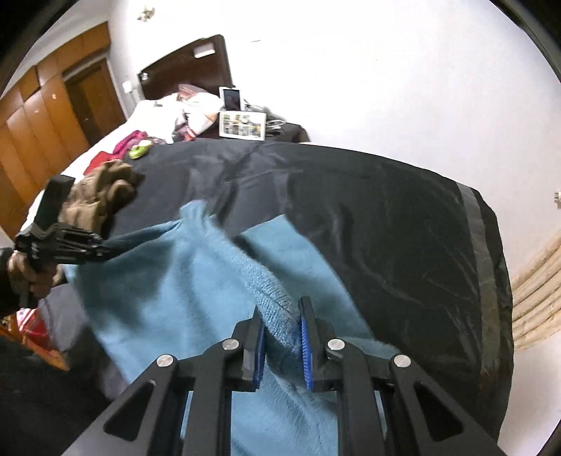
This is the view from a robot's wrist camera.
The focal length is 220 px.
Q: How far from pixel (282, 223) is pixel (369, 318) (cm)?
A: 19.8
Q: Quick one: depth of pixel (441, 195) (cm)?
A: 36.9
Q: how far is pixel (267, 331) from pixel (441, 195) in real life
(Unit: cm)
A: 47.3
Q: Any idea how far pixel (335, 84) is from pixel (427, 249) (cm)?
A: 75.0
